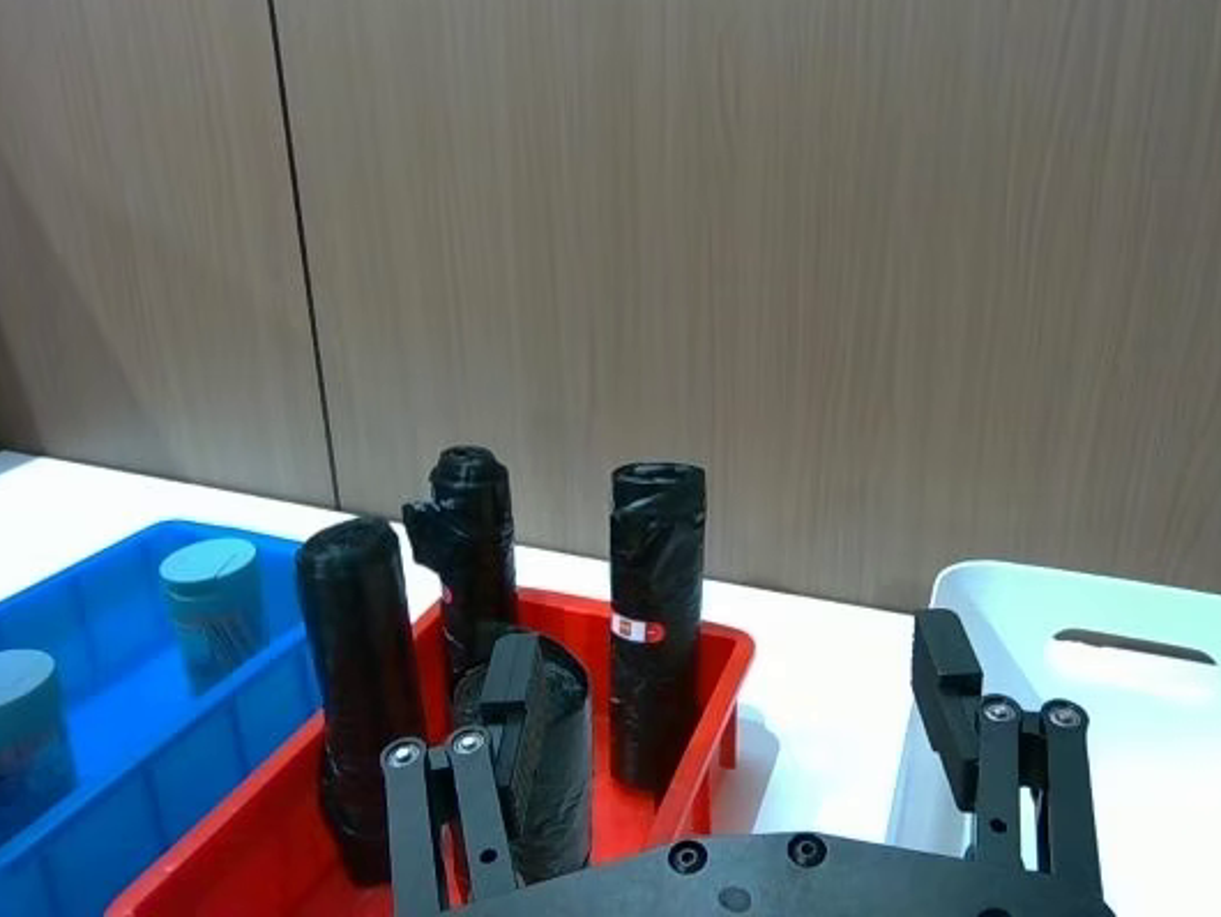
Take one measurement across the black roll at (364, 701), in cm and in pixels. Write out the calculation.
Physical size ≈ 3.7 cm
Edge pixels: (324, 706), (418, 695)
Size in pixels = √((418 - 324)² + (706 - 695)²) = 95 px
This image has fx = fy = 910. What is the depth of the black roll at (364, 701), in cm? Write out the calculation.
Distance = focal length · physical size / size in pixels = 910 · 3.7 / 95 = 35.4 cm
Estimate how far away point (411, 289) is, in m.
0.665
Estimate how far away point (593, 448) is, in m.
0.659
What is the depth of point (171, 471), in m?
0.795
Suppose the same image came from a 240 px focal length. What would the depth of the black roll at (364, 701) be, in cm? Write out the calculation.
Distance = focal length · physical size / size in pixels = 240 · 3.7 / 95 = 9.3 cm
